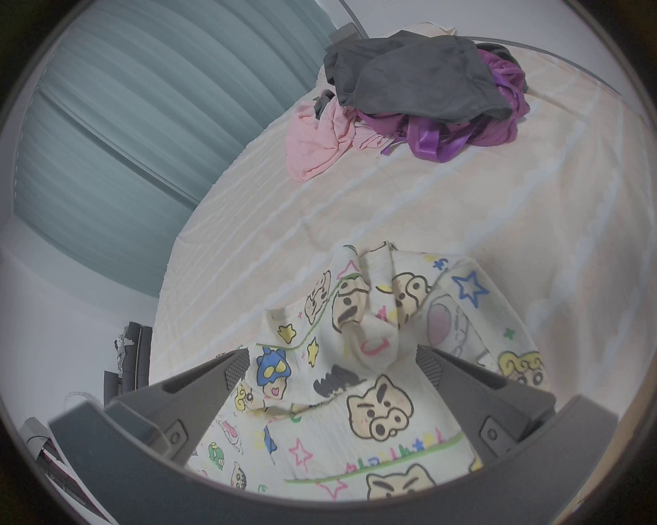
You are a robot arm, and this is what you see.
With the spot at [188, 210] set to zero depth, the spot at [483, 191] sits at -1.12 m.
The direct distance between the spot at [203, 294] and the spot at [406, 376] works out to 0.43 m.
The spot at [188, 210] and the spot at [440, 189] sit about 1.75 m from each other.
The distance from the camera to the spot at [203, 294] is 0.36 m.
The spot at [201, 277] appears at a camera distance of 0.41 m.
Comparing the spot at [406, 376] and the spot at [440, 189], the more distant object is the spot at [440, 189].
